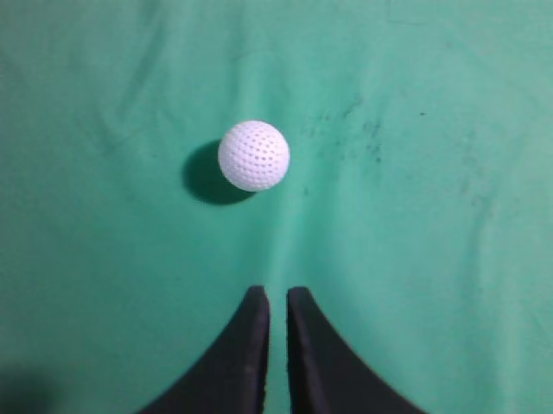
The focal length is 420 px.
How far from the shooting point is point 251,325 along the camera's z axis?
9.2 cm

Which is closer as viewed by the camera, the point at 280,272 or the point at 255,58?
the point at 280,272

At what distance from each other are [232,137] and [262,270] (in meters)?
0.081

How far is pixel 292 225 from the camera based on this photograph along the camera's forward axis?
10.16 inches

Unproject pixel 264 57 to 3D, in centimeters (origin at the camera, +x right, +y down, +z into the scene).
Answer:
(-0.9, -8.8, 27.8)

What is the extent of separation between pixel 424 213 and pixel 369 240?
0.130 ft

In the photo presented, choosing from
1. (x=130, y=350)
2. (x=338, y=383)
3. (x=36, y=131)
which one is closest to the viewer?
(x=338, y=383)

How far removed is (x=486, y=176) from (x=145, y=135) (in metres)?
0.217

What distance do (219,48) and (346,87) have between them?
0.087 meters

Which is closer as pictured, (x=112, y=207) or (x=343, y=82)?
(x=112, y=207)

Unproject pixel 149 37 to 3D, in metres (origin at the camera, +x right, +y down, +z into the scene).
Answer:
(-0.083, -0.099, 0.274)

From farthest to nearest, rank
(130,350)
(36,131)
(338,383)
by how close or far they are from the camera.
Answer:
1. (36,131)
2. (130,350)
3. (338,383)

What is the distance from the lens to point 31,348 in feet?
0.758

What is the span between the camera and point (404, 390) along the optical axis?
24.3 centimetres

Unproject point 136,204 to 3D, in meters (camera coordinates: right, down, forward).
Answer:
(-0.084, 0.008, 0.252)

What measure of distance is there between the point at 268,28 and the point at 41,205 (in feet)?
0.586

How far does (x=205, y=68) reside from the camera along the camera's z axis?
0.274m

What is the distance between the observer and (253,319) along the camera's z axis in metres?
0.094

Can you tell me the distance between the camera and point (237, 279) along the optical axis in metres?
0.249

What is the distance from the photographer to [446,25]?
29.3cm

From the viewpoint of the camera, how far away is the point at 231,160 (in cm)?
22.7

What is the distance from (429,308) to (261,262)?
10.4cm

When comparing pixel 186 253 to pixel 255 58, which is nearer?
pixel 186 253
